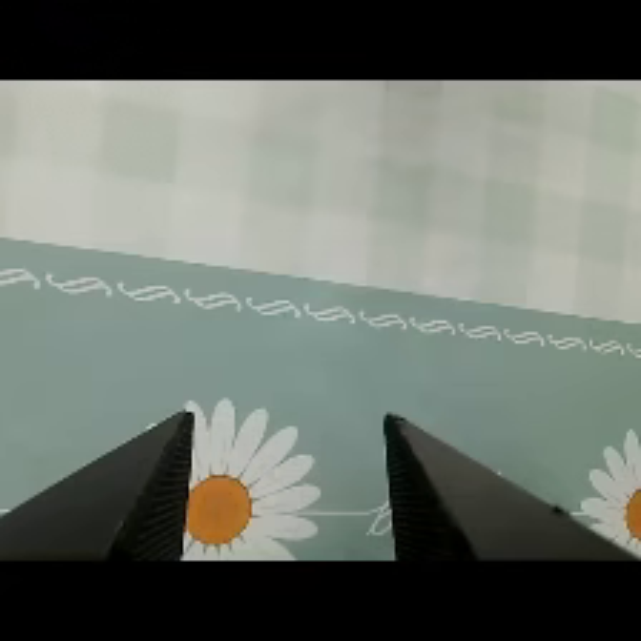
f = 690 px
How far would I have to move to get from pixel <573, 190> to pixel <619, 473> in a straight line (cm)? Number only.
19.6

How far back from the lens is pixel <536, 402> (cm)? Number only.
44.8

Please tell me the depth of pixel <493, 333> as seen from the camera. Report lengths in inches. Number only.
17.1

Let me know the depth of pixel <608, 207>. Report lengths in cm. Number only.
46.7

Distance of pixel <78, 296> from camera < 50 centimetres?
Yep

